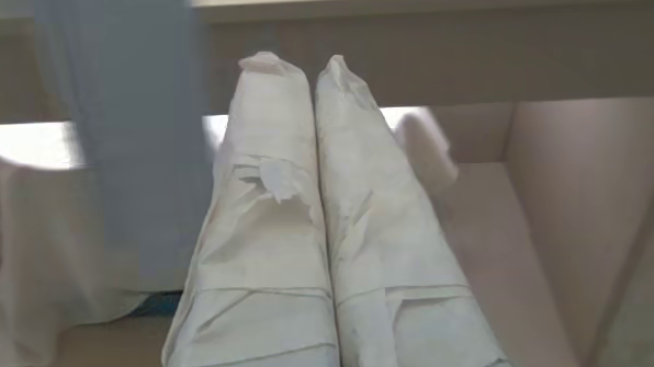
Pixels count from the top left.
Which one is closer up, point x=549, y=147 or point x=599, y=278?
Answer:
point x=599, y=278
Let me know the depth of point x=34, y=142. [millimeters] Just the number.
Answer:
753
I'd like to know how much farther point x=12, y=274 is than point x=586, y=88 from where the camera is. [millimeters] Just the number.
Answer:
238
